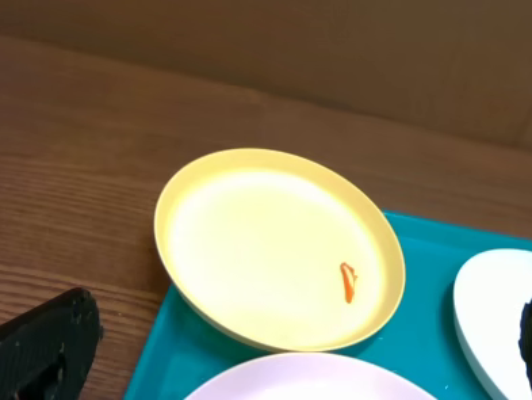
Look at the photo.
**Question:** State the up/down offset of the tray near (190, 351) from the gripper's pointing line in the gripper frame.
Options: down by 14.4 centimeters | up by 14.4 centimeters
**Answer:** down by 14.4 centimeters

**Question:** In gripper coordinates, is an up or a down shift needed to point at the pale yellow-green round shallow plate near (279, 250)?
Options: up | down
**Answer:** down

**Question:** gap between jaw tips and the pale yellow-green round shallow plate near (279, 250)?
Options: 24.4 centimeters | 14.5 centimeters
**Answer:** 24.4 centimeters

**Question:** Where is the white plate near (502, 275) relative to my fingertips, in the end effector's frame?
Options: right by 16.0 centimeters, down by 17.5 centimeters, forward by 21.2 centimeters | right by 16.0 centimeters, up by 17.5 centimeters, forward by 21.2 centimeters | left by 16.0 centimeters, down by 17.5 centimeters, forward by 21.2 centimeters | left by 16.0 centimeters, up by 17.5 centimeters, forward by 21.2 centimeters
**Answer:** right by 16.0 centimeters, down by 17.5 centimeters, forward by 21.2 centimeters

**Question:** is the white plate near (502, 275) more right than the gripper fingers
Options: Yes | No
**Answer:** Yes

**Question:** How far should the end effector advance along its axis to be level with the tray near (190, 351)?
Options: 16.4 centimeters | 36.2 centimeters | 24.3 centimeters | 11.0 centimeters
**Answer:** 11.0 centimeters

